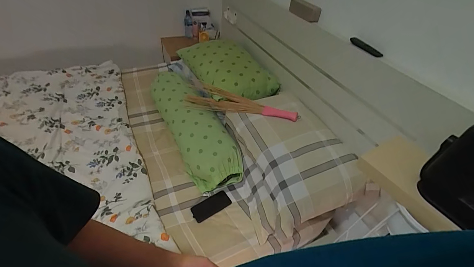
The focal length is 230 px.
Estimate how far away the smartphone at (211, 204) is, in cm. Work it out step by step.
Opposite edges: (192, 216), (228, 196)
Physical size parallel to the image plane: about 17.2 cm
Size in the image = sqrt((228 - 192)^2 + (216 - 196)^2) = 41 px
Depth = focal length * physical size / size in the image = 230 * 17.2 / 41 = 96.5 cm
